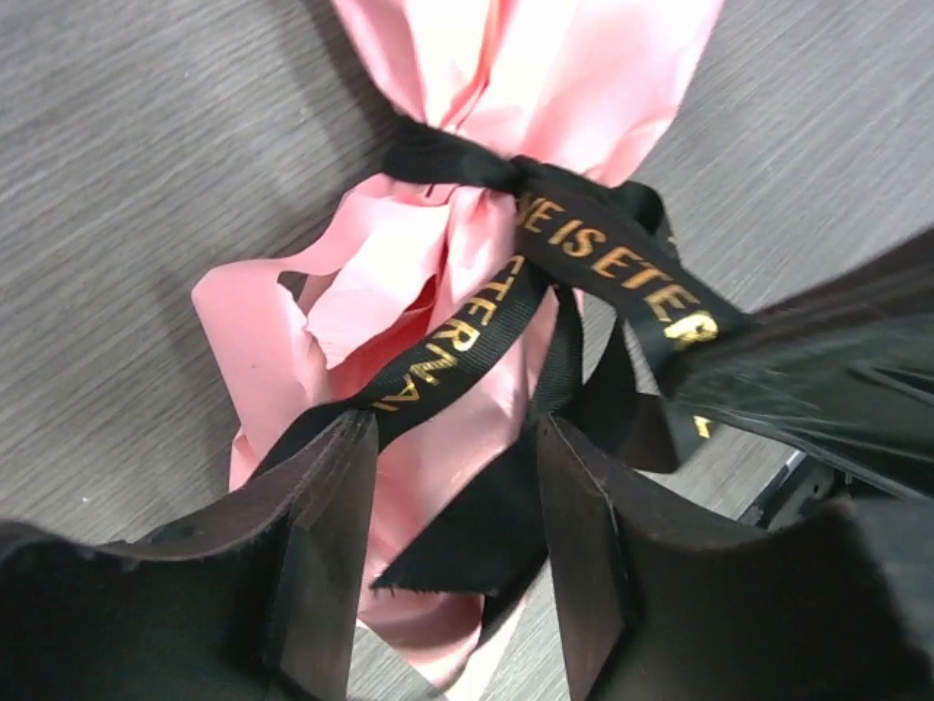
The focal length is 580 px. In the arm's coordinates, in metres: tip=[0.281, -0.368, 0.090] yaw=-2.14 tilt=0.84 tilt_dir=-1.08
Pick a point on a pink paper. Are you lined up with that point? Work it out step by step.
Pink paper: pixel (569, 83)
Going straight down, the gripper lands at: (455, 423)
Offset right in the picture ≈ 0.049 m
Offset up in the picture ≈ 0.094 m
Picture right, in the arm's axes = (cos(yaw), sin(yaw)) = (cos(-2.14), sin(-2.14)) = (-0.539, -0.842)
Picture up, in the arm's axes = (-sin(yaw), cos(yaw)) = (0.842, -0.539)
Move = offset right × picture right + offset up × picture up = 0.049 × (-0.539, -0.842) + 0.094 × (0.842, -0.539) = (0.053, -0.092) m
New position = tip + move = (0.281, -0.368) + (0.053, -0.092) = (0.334, -0.460) m
Distance to move = √(0.053² + (-0.092)²) = 0.106 m
Lined up (within 0.02 m)? 0.106 ≥ 0.02, so no
